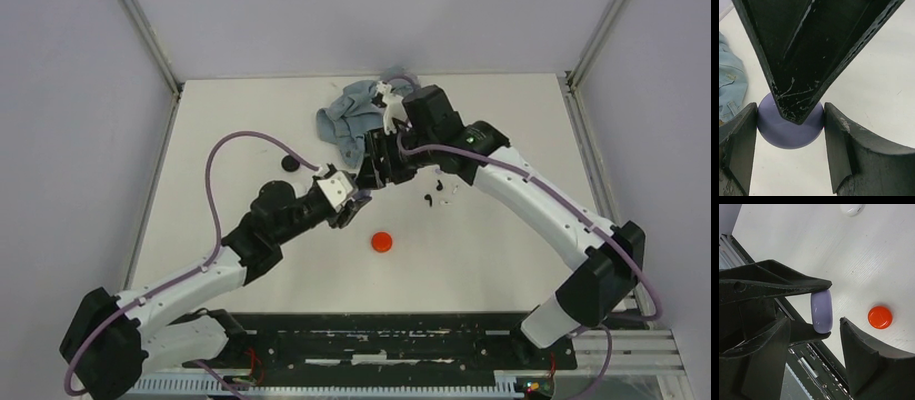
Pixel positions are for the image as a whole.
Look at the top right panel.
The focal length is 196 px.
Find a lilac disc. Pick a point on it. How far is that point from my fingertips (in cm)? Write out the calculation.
Where the fingertips would meet: at (790, 106), depth ≈ 14.9 cm
Lilac disc: at (792, 137), depth ≈ 13.4 cm
Ahead = object depth - fingertip depth = 13.4 - 14.9 = -1.5 cm
Right of the fingertips ≈ 0.1 cm
Down from the fingertips ≈ 1.9 cm
Straight-line distance = √(ahead² + right² + down²) = √((-1.5)² + 0.1² + 1.9²) = 2.4 cm
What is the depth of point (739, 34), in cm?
57.4
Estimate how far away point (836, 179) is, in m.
0.106
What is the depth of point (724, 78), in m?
0.439
